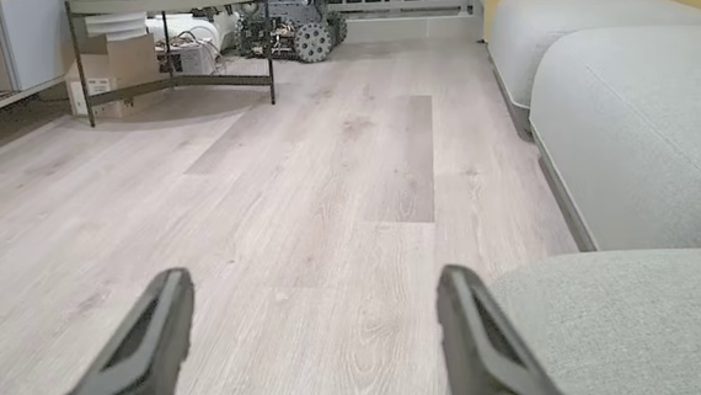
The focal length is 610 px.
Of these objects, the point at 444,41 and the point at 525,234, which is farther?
the point at 444,41

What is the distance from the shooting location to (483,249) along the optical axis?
1.275m

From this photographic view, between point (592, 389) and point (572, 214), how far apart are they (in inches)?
35.72

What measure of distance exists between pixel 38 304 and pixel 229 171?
2.361ft

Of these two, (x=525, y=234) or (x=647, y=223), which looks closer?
(x=647, y=223)

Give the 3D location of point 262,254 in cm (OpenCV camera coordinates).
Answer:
(-18.6, 12.1, 129.0)

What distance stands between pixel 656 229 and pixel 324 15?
2779mm

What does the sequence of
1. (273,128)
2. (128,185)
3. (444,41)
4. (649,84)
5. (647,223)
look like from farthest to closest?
1. (444,41)
2. (273,128)
3. (128,185)
4. (649,84)
5. (647,223)

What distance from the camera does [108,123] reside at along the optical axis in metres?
2.285

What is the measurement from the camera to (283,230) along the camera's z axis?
1.388 m

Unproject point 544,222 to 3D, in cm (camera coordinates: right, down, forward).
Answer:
(42.2, 5.5, 137.6)

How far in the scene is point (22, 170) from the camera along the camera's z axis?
6.061 ft

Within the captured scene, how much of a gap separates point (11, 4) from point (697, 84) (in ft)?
6.762

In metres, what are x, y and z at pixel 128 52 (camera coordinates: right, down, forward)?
(-0.869, -0.567, 2.343)

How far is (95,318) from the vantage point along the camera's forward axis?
1.096 metres

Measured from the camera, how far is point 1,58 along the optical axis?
205.1cm

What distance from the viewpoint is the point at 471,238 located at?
131.8 centimetres

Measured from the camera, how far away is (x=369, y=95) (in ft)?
8.122

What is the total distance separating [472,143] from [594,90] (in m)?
0.700

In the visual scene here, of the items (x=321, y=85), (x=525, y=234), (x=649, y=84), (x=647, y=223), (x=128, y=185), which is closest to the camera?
(x=647, y=223)

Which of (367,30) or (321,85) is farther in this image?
(367,30)

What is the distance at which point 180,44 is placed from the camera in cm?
282.7

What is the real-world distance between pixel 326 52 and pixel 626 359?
2.998 metres
